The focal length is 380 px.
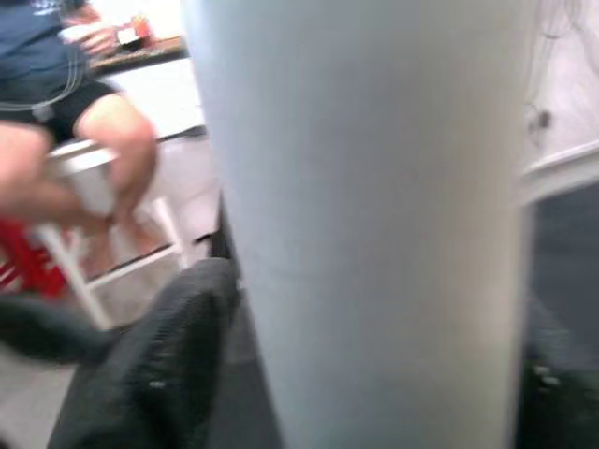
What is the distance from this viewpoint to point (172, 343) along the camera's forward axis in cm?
6.5

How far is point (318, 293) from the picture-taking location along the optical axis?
2.28 inches

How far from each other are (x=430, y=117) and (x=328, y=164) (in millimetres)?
15

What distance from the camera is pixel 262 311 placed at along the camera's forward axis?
0.064m

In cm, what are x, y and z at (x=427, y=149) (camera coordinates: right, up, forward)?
(1.7, 1.0, 5.2)

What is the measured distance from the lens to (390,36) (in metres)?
0.047

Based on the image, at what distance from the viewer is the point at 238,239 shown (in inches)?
2.48

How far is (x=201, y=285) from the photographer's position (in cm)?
7.7

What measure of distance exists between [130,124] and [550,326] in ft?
3.592

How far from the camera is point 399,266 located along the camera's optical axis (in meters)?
0.056

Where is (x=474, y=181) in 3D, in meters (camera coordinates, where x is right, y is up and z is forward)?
(0.025, 0.006, 0.055)

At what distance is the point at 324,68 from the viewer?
0.048 metres

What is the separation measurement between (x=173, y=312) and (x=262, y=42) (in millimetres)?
48

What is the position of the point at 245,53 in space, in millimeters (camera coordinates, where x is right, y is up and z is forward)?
(-8, 22, 50)

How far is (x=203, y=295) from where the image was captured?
7.6 cm
